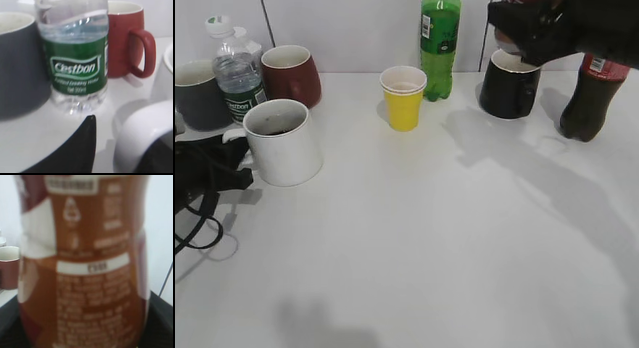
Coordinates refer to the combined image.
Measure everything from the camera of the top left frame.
The estimated depth of the handle at (x=147, y=133) from the camera is 80 mm.
Relative to my fingers, the handle at (x=147, y=133) is on my right.
